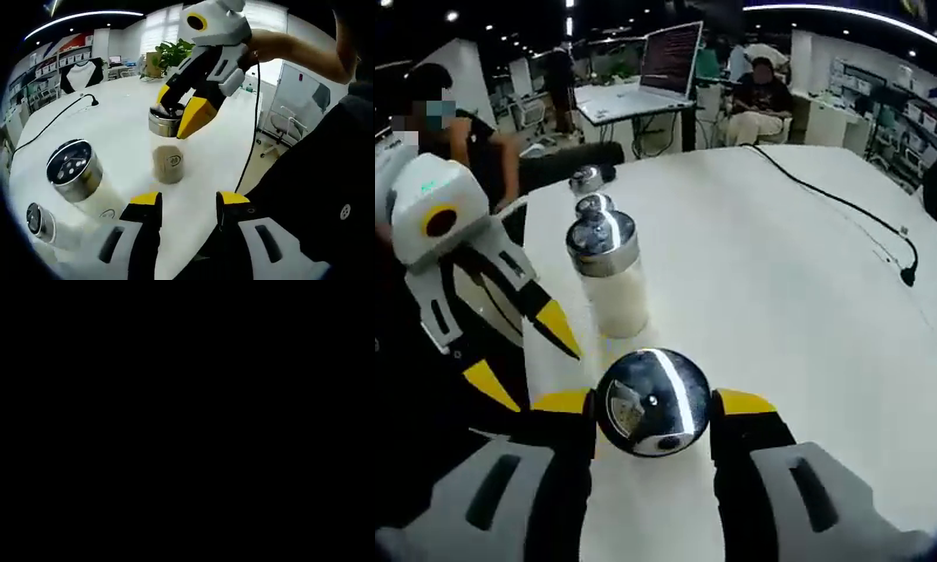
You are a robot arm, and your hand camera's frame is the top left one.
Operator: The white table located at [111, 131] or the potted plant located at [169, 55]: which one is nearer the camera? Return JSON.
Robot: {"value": "white table"}
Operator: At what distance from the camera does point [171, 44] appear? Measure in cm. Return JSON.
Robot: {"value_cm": 73.8}
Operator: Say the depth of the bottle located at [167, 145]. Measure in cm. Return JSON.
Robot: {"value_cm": 14.8}
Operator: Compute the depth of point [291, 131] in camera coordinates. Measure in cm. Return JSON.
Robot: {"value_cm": 119.4}
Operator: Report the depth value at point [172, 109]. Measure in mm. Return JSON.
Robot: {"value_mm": 146}
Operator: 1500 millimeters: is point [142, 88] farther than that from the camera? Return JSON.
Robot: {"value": false}
